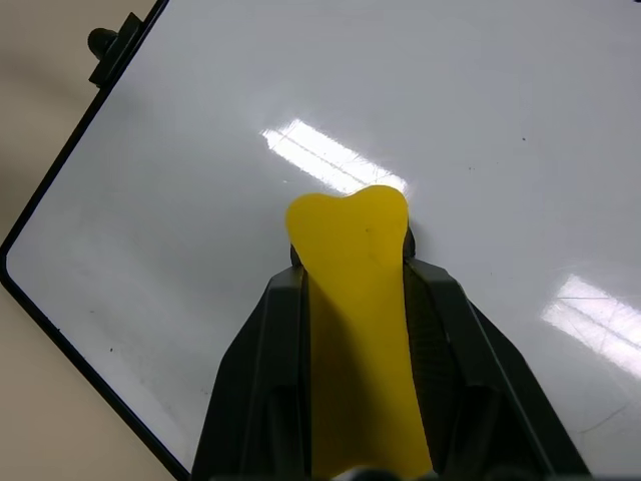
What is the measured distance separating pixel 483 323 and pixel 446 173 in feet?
0.255

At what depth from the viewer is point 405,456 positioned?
3.34 inches

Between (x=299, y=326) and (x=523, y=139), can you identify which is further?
(x=523, y=139)

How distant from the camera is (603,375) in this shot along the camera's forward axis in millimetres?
109

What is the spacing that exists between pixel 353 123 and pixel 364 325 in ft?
0.276

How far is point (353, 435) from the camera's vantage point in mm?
87

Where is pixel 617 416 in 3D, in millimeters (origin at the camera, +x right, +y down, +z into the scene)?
(82, 48, 106)

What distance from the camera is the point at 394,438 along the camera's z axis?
3.38 inches

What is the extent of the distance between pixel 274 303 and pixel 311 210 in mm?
34

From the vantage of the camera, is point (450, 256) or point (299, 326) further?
point (450, 256)

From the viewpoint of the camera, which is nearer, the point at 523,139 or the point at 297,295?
the point at 297,295

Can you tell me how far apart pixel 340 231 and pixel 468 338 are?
41 millimetres

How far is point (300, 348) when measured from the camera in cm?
6.8

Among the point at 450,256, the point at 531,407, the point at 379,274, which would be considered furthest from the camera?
the point at 450,256

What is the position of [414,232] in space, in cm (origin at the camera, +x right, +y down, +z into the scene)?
(3.4, -0.2, 13.6)

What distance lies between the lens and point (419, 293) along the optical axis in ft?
0.276

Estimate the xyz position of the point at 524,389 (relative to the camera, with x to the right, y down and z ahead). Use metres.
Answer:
(0.033, 0.024, 0.062)

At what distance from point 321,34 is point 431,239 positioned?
91 millimetres

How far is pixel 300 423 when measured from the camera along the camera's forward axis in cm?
6.5

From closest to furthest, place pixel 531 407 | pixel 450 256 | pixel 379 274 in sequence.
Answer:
pixel 531 407 < pixel 379 274 < pixel 450 256

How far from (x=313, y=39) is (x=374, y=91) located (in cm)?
3.3

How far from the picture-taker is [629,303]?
0.111 metres

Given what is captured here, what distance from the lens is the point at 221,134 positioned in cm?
15.1
